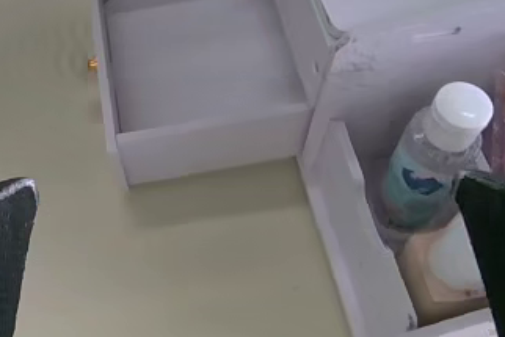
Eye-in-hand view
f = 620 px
Q: To grasp the white cap seen at (461, 110), what opening width is needed? A rough figure will do.
A: 2 cm
Q: Camera-to-white cap seen at (461, 110) range? A rough figure will do.
A: 27 cm
